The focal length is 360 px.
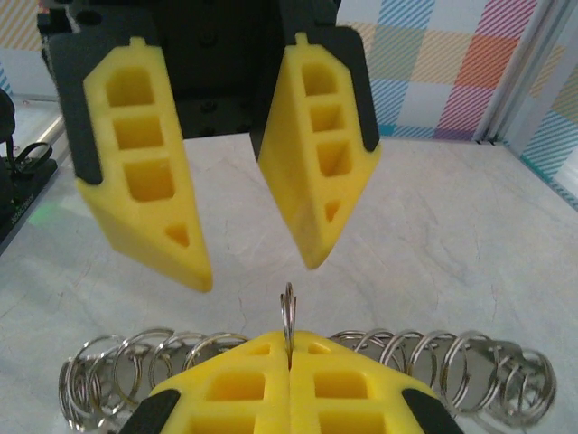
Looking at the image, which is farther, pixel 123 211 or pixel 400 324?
pixel 400 324

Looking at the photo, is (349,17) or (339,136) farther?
(349,17)

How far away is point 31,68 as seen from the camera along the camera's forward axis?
0.576 m

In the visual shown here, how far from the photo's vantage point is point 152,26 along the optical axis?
0.307ft

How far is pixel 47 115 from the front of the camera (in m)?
0.563

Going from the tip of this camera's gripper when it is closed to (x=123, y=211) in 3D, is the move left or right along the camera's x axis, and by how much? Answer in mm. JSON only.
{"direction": "left", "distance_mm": 39}

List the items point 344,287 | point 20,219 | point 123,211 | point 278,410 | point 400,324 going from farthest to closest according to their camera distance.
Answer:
point 20,219 > point 344,287 > point 400,324 > point 123,211 > point 278,410

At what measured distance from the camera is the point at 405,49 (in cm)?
61.2

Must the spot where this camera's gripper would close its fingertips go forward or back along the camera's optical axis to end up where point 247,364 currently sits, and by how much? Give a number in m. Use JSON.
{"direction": "back", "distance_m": 0.020}

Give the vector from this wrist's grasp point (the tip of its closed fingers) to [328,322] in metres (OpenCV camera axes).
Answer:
(0.038, 0.058, 0.226)

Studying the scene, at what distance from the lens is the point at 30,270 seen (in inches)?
12.93

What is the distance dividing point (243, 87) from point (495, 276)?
0.367 m

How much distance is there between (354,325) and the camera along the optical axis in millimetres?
319

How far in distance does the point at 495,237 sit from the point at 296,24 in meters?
0.429

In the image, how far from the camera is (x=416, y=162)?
0.567m

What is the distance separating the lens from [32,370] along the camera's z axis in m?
0.260

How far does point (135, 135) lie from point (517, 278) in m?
0.425

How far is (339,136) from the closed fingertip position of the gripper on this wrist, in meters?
0.061

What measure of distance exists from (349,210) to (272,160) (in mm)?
42

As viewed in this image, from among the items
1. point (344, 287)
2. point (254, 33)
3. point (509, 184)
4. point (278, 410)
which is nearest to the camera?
point (278, 410)

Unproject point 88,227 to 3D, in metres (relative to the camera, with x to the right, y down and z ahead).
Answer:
(-0.212, 0.010, 0.381)

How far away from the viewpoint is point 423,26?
23.31 inches

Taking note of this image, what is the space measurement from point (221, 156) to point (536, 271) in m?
0.423

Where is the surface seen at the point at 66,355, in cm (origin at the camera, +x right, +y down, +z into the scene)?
(-16.8, 10.6, 27.1)

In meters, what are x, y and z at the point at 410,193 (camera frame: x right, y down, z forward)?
(0.175, -0.034, 0.495)

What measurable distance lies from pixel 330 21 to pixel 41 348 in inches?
12.12

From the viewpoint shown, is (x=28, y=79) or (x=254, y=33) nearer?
(x=254, y=33)
